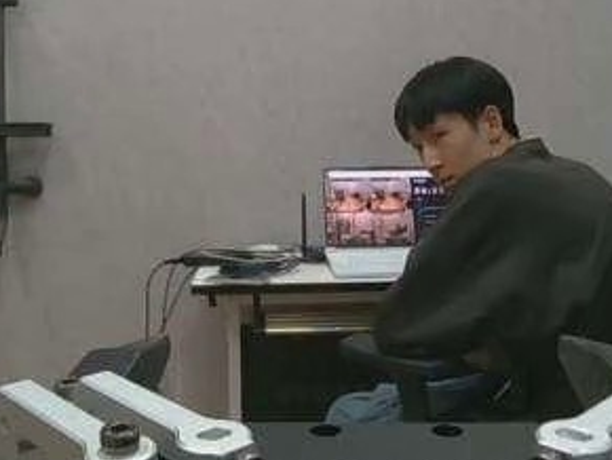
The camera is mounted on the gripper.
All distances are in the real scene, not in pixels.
How long would a straight line from point x=608, y=218 to point x=45, y=247 be?
Answer:
Approximately 4.9 ft.
depth from camera for point x=60, y=288
Answer:
Approximately 6.7 ft.
Depth reading at point x=499, y=1?
Answer:
Approximately 6.7 ft.
Depth estimate for point x=345, y=298, please.
Answer:
Approximately 5.5 ft.
Estimate depth: point x=608, y=218.
Answer:
Approximately 3.7 ft.
Given point x=539, y=307 and point x=300, y=15, return the one closer to the camera.
Answer:
Point x=539, y=307.
distance from point x=539, y=307 to point x=60, y=288?
Answer:
Approximately 4.6 ft.
How far does the camera sit from point x=45, y=247?
Answer:
Approximately 6.7 ft.
